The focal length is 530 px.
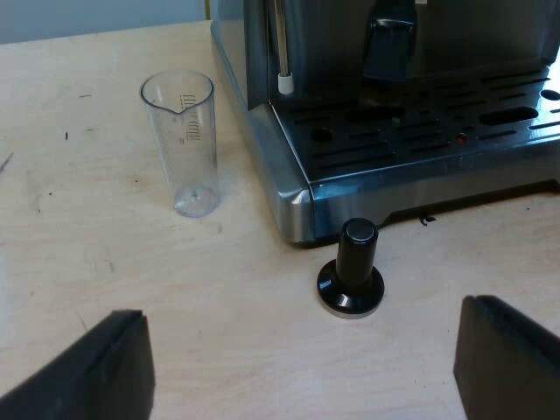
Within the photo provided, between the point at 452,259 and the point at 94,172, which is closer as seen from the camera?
the point at 452,259

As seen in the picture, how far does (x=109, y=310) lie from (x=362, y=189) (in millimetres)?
202

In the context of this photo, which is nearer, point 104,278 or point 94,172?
point 104,278

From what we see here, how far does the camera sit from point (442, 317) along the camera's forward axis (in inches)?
15.00

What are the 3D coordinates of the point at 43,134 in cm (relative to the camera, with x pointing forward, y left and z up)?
(51.2, 23.3, 8.5)

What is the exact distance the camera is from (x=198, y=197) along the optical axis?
0.43 m

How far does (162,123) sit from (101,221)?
11.7 cm

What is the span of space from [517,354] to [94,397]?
0.07m

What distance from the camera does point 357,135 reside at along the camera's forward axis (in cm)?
43.6

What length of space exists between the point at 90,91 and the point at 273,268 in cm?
30.5

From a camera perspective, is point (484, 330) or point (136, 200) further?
point (136, 200)

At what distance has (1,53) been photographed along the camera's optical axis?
0.61 meters

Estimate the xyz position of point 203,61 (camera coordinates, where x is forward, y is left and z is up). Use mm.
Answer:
(610, 96, 185)

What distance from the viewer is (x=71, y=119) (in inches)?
20.79

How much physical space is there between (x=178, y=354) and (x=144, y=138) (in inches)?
9.41

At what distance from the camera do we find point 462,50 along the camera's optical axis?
48.6cm

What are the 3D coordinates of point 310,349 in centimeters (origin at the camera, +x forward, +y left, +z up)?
(36.1, -1.6, -8.6)

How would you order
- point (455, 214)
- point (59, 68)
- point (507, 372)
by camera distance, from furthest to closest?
point (59, 68), point (455, 214), point (507, 372)

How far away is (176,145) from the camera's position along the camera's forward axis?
383mm

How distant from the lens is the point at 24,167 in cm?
47.9

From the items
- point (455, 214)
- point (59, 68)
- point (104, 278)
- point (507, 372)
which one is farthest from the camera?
point (59, 68)

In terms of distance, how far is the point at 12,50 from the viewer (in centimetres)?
61.6

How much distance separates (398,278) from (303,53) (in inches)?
7.70
